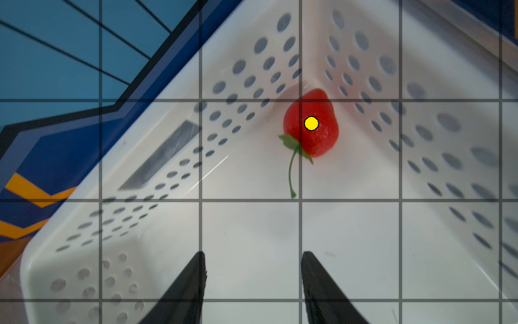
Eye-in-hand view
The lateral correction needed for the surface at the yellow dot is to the right.
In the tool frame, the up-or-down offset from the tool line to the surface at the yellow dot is 0.05 meters up.
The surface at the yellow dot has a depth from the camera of 0.12 meters.
